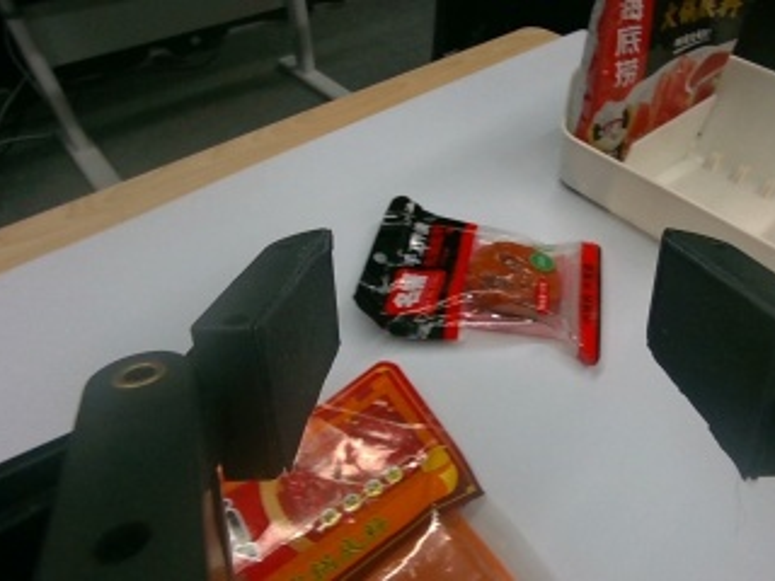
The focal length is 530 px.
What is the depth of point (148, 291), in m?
0.331
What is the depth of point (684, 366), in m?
0.095
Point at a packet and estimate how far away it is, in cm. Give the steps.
Location: (456, 274)
Opposite edges: (368, 258), (599, 315)
Apparent span = √((599 - 368)² + (315 - 258)²) = 238 px
Physical span ≈ 15.2 cm
Distance = focal length · physical span / apparent span = 530 · 15.2 / 238 = 33.8 cm
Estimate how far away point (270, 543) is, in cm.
22.7
